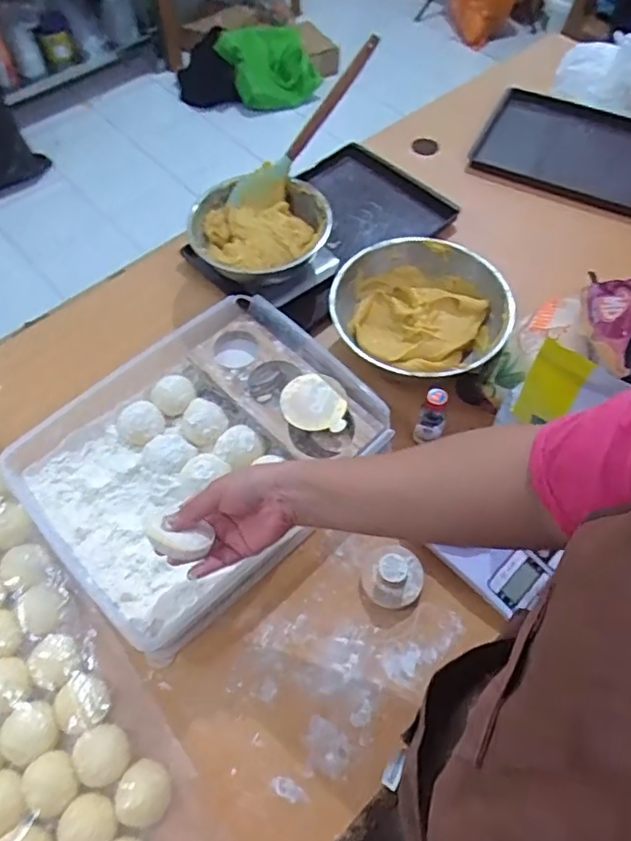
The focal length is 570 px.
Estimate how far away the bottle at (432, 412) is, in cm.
65.5
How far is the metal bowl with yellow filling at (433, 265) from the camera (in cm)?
73.4
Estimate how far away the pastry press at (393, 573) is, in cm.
59.5
